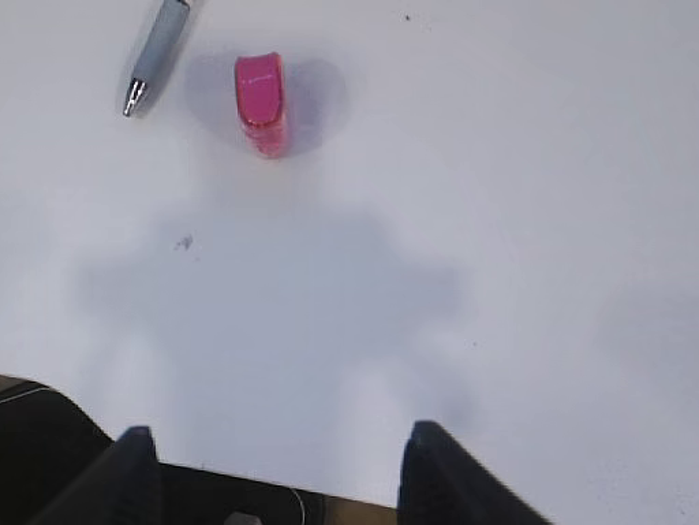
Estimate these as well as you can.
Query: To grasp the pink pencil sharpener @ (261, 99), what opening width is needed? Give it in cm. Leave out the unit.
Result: 1.9
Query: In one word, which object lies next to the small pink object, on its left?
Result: Pen
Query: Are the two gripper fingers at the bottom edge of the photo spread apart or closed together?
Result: Spread apart
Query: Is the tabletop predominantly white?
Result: Yes, it is.
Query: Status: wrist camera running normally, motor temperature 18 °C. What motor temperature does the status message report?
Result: 18 °C
